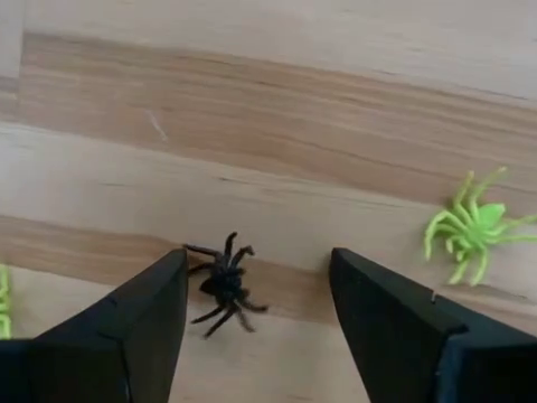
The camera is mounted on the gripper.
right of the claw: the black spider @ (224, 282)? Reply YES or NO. NO
